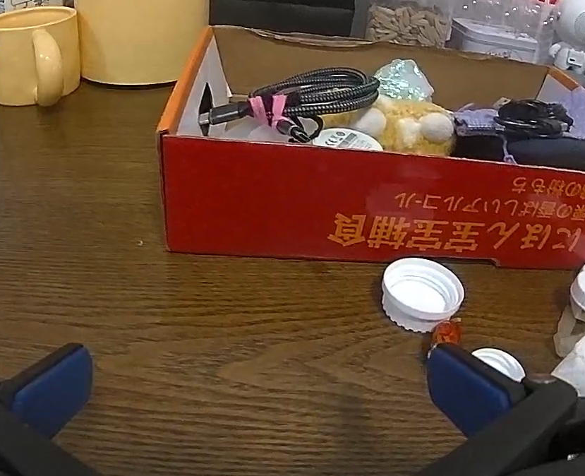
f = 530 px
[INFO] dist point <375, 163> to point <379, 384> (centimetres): 10.3
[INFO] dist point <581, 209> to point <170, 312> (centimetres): 23.3
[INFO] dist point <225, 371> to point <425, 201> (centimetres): 13.1
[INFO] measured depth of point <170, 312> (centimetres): 25.0
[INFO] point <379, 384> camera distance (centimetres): 22.6
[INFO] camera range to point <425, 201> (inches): 10.5
